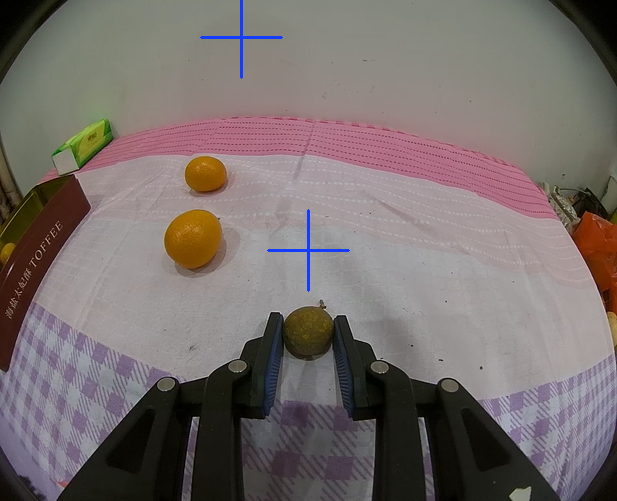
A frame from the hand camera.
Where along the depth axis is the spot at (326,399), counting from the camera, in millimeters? It's roughly 102 mm from the lens.
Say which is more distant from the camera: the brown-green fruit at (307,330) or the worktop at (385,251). The worktop is further away.
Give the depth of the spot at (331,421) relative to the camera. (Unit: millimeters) 94 mm or so.
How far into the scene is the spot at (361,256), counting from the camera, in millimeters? 163 mm or so.
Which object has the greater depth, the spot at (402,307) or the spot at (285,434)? I think the spot at (402,307).
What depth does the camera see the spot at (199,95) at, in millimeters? It's roughly 315 mm from the lens.
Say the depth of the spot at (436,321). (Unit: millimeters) 132 mm or so.
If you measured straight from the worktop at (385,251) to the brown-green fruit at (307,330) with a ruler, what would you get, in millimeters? That's roughly 92 mm.
